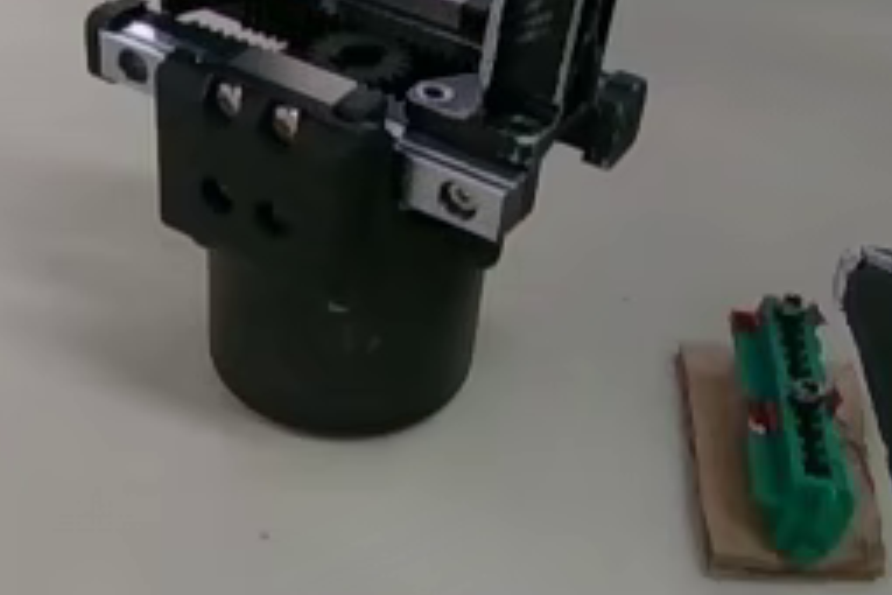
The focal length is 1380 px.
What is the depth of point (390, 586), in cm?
20.6
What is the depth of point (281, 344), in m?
0.223
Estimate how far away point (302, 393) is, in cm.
22.6
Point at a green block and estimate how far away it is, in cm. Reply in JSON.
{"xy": [799, 460], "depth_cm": 20.8}
